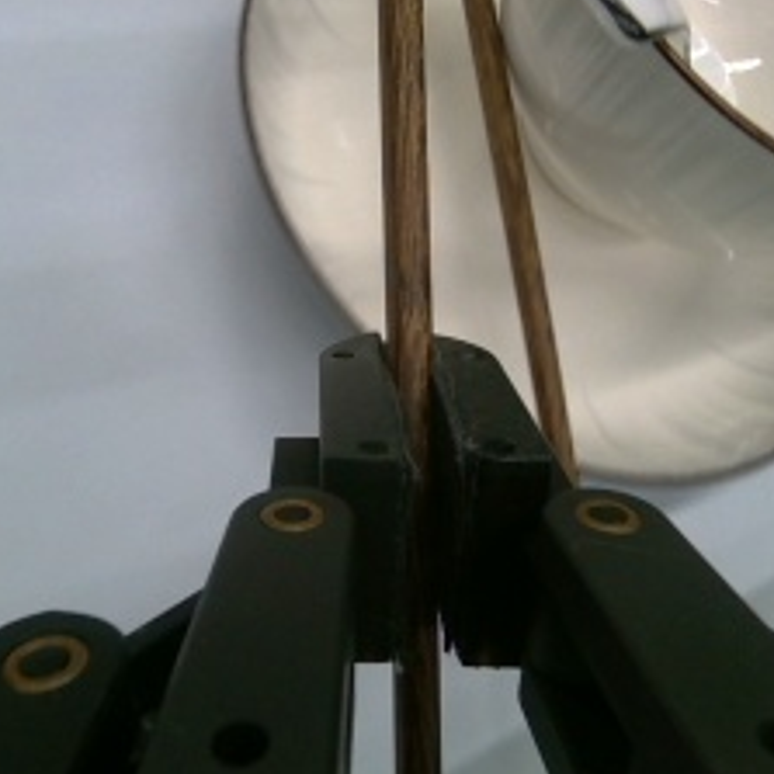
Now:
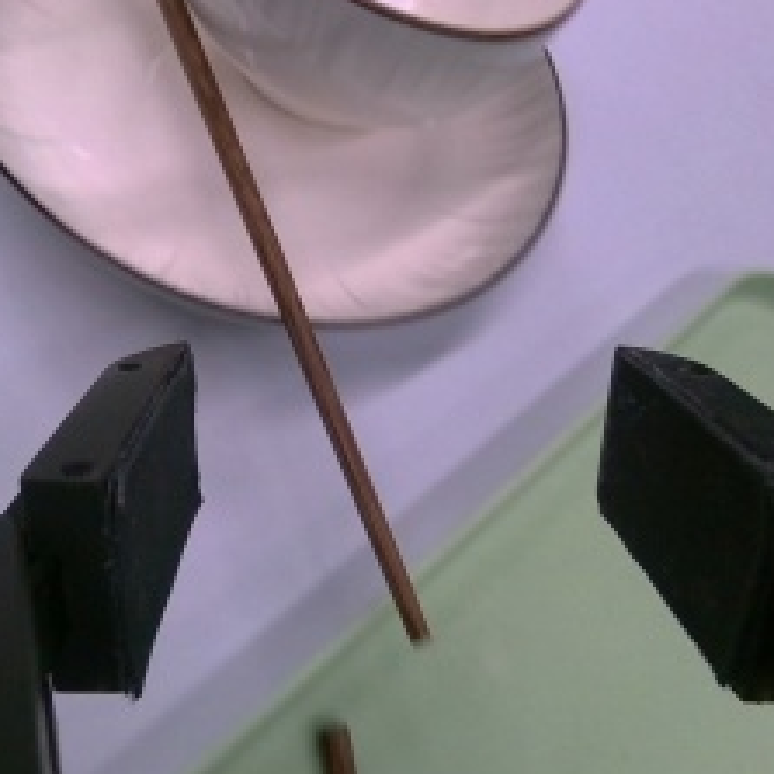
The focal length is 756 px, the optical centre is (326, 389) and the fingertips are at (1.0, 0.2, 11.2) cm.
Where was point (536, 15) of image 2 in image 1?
out of view
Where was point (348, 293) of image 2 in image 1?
[597, 422]
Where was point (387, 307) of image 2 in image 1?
[642, 453]
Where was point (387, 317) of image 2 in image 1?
[650, 470]
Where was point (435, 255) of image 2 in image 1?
[700, 399]
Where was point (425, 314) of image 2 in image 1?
[692, 479]
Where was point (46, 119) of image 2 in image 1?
[319, 159]
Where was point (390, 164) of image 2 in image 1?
[656, 277]
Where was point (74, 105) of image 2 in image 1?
[348, 147]
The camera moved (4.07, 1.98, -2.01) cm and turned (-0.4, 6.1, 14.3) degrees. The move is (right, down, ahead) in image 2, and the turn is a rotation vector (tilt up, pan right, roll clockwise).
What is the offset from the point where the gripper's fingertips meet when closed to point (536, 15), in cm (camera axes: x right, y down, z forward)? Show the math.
Match in image 1: out of view, so can't triangulate
Depth ≈ 20.0 cm
Right of the camera = (x − centre x) × depth ÷ focal length = (536 − 326) × 20.0 ÷ 756 = 5.6 cm
Down from the camera = (y − centre y) × depth ÷ focal length = (15 − 389) × 20.0 ÷ 756 = -9.9 cm
Offset = (right, down, depth) − fingertips = (5.6, -9.9, 20.0) − (1.0, 0.2, 11.2) = (4.6, -10.1, 8.8) cm
Between the fingers? no
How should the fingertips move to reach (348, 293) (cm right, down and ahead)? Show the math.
Match in image 1: (597, 422)
Lens distortion: small
Without the rotation = (597, 422) rotated by (0.4, -6.1, -14.3) degrees = (509, 360)
Disparity in x = 509 − 348 = 161 px
Pixels from centre = 509 − 326 = 183 px
Depth = (focal length × move right − pixels from centre × move ahead) ÷ disparity = (756 × 4.07 − 183 × (-2.01)) ÷ 161 = (3076.92 − (-367.83)) ÷ 161 = 3444.75 ÷ 161 = 21.4 cm
Right of the camera = (x − centre x) × depth ÷ focal length = (348 − 326) × 21.4 ÷ 756 = 0.6 cm
Down from the camera = (y − centre y) × depth ÷ focal length = (293 − 389) × 21.4 ÷ 756 = -2.7 cm
Offset = (right, down, depth) − fingertips = (0.6, -2.7, 21.4) − (1.0, 0.2, 11.2) = (-0.4, -2.9, 10.2) cm
Between the fingers? no
